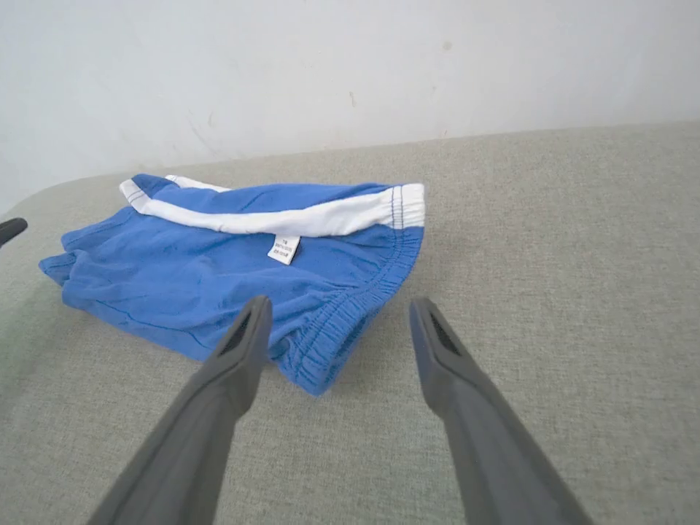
Prompt: distance camera the point at (572, 56)
Response: 0.398 m.

Prompt: the camera and the point at (511, 213) less than 0.18 m apart?
Response: No.

Prompt: The point at (356, 43) is how far from the camera?
Response: 0.427 m.

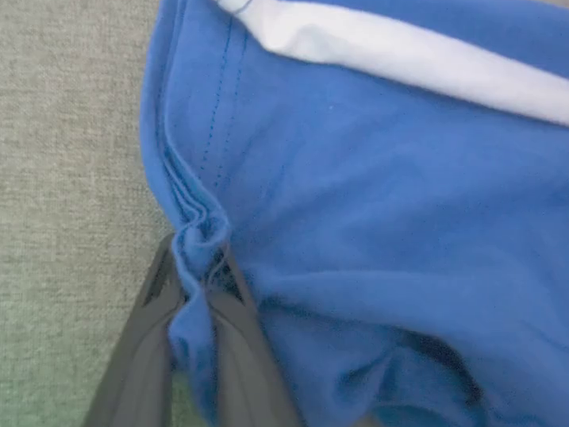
Prompt: distance camera the point at (516, 238)
Response: 0.129 m.

Prompt: the camera and the point at (119, 227) less than 0.07 m apart?
Response: No.

Prompt: The point at (277, 182) is how far from the camera?
Response: 0.109 m.

